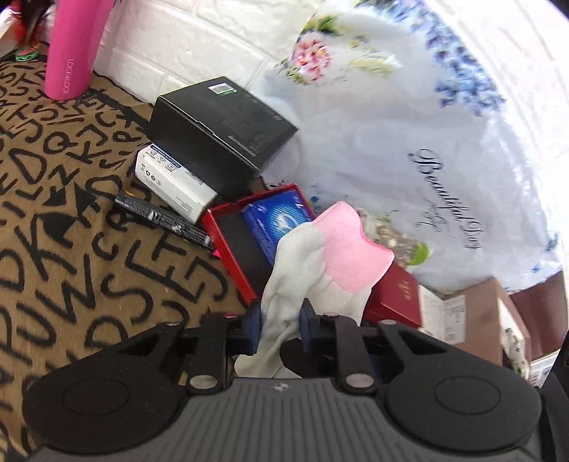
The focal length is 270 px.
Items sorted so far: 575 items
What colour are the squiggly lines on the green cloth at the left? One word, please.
Brown
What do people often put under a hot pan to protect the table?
A trivet
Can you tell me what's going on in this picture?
A black gripper is at a crumpled white and pink item among small boxes, a red tray and a flower-printed bag on a patterned cloth.
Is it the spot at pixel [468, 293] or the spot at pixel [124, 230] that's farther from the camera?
The spot at pixel [468, 293], by depth.
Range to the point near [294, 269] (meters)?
Its depth is about 0.147 m.
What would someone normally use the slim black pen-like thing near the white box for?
Writing or drawing
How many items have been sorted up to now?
So far, 575 items have been sorted.
